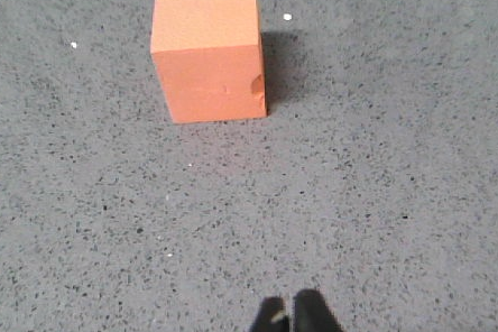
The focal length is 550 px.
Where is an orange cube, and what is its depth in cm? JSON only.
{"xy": [210, 47], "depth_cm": 30.0}
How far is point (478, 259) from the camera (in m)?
0.292
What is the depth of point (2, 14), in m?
0.421
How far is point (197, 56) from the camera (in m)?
0.305
